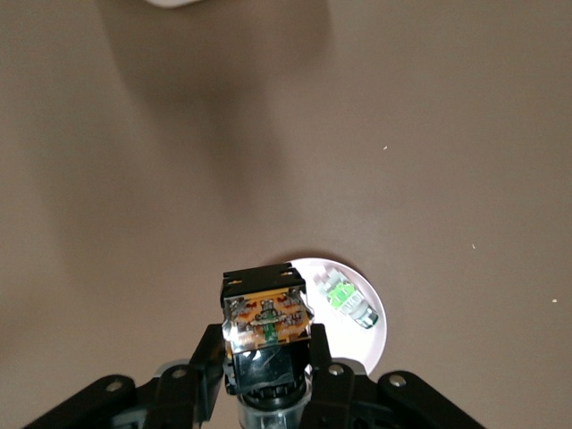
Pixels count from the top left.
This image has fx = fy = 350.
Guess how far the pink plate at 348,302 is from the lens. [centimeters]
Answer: about 40.8 centimetres
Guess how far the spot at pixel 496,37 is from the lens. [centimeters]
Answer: about 40.0 centimetres
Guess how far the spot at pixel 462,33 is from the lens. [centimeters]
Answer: about 39.9 centimetres
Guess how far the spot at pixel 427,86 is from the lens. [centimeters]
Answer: about 40.7 centimetres
